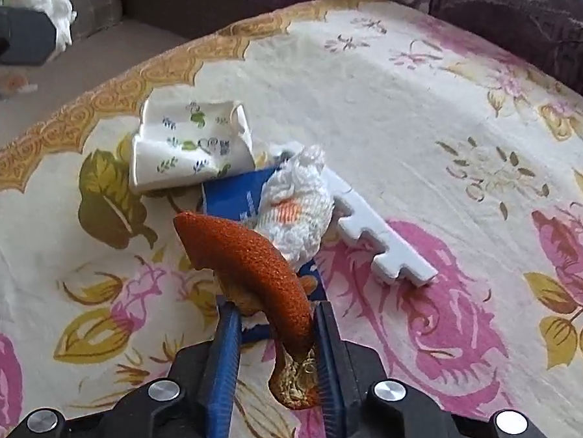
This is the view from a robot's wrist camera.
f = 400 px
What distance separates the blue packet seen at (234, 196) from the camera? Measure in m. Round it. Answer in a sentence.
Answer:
From where the picture was taken, the blue packet seen at (234, 196) is about 0.24 m away.
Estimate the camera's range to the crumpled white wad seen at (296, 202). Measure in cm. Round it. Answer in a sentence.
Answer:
The z-distance from the camera to the crumpled white wad seen at (296, 202) is 20 cm.
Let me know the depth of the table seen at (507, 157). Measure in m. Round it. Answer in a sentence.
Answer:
From where the picture was taken, the table seen at (507, 157) is about 0.26 m away.
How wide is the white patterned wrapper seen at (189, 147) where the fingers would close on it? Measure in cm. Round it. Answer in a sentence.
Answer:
Width-wise, the white patterned wrapper seen at (189, 147) comes in at 8 cm.
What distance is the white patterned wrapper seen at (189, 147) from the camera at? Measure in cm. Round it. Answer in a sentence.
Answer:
Along the camera's viewing axis, the white patterned wrapper seen at (189, 147) is 26 cm out.
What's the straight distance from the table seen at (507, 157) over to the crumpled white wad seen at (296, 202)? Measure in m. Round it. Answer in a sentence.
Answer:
Taking depth into account, the table seen at (507, 157) and the crumpled white wad seen at (296, 202) are 0.18 m apart.
